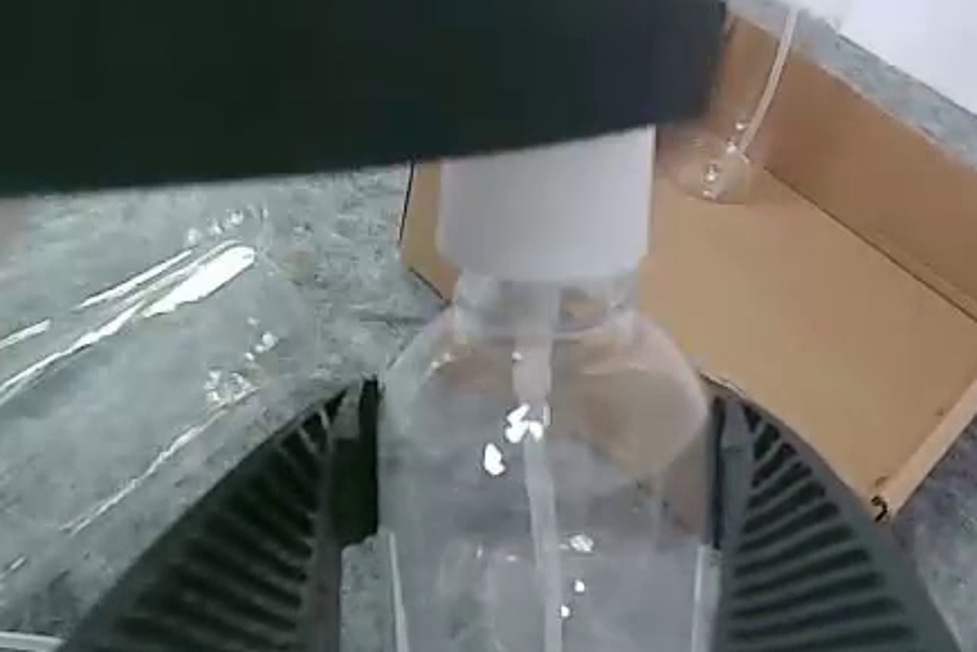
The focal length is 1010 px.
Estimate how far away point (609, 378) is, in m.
0.117
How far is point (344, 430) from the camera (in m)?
0.119
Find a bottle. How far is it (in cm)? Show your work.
Position in the image: (542, 423)
Edges: (379, 442), (703, 437)
Span in the image = √((703 − 379)² + (442 − 437)²) = 324 px
Physical span ≈ 3.9 cm
Distance from the camera = focal length × physical span ÷ span in the image = 1010 × 3.9 ÷ 324 = 12.2 cm
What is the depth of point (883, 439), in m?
0.315
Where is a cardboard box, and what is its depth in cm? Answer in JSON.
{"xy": [872, 297], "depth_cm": 36.1}
